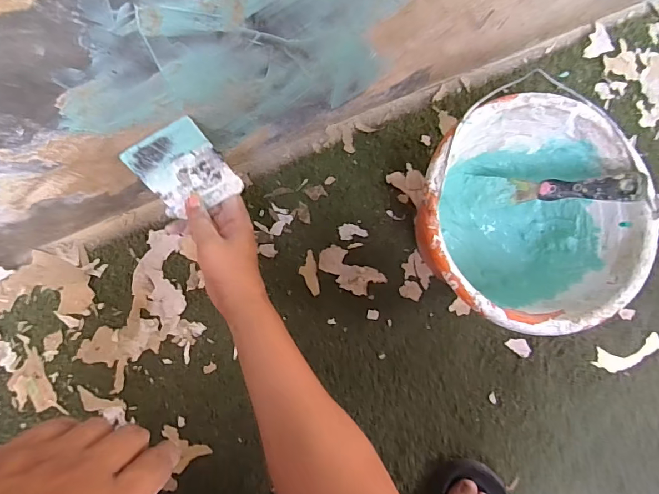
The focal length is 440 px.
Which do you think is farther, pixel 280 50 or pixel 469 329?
pixel 469 329

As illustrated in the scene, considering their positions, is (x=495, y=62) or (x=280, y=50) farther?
(x=495, y=62)

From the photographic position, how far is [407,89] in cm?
60.2

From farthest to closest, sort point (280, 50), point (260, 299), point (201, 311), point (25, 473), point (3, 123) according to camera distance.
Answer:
point (201, 311)
point (260, 299)
point (280, 50)
point (3, 123)
point (25, 473)

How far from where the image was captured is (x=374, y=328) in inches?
22.94

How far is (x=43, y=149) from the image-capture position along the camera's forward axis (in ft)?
1.092

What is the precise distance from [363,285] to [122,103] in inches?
14.33

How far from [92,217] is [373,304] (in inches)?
14.76

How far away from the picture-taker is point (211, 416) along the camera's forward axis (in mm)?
552

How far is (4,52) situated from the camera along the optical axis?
0.227 meters

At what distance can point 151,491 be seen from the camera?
21.7 cm

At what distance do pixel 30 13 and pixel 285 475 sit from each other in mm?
372

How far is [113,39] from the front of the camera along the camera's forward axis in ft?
0.846

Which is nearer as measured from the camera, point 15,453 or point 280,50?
point 15,453

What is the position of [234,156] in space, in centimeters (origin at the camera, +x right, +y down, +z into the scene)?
(-12.1, -11.5, 54.6)

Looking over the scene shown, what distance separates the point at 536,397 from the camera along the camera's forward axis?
0.609 meters

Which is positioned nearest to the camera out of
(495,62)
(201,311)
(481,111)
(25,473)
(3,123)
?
(25,473)

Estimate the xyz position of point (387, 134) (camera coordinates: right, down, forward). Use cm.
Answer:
(7.7, -15.2, 59.9)

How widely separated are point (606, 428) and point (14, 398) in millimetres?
771

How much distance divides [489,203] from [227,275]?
1.156ft

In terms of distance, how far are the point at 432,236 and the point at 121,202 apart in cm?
37.1

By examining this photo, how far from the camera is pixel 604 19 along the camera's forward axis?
2.295ft

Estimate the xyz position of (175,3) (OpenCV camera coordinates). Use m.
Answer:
(-0.092, -0.145, 0.253)
